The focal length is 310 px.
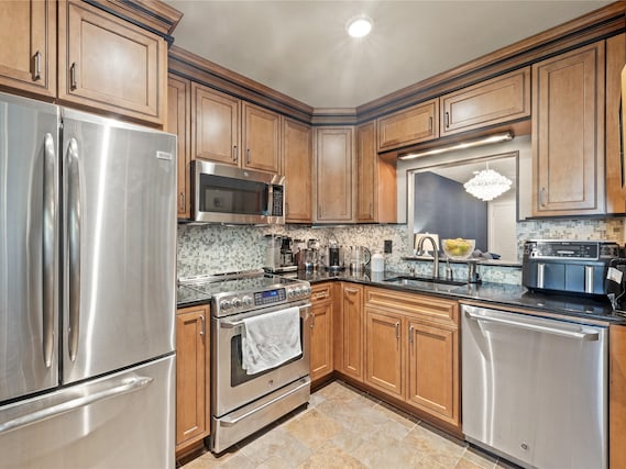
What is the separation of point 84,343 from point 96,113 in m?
1.08

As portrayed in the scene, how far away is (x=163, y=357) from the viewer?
1.57m

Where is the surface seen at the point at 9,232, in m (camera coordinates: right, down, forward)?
(-1.13, -0.01, 1.12)

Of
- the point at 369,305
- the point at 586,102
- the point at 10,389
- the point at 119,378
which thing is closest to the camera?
the point at 10,389

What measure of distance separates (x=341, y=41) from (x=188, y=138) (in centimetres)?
121

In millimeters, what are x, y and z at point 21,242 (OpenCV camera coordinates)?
(-1106, 29, 1149)

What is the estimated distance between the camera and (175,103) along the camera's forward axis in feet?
6.79

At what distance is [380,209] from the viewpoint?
2919 mm

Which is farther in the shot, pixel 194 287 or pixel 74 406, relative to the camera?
pixel 194 287

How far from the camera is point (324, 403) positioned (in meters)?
2.43

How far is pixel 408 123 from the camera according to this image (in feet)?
8.62

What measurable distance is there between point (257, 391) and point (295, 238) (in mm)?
1545

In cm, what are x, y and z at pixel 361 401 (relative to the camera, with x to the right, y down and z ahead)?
(39, 134, 247)

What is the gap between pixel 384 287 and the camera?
2.38 metres

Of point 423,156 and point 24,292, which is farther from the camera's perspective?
point 423,156

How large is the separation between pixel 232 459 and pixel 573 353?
1.96 meters

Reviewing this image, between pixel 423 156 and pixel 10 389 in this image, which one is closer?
pixel 10 389

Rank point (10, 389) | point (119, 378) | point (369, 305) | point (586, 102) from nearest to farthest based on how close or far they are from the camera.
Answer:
point (10, 389) → point (119, 378) → point (586, 102) → point (369, 305)

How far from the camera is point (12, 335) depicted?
45.0 inches

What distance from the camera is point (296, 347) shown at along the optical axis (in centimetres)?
226

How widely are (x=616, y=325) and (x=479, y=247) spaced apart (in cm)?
113

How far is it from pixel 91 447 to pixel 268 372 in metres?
1.03

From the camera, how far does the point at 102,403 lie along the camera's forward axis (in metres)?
1.36
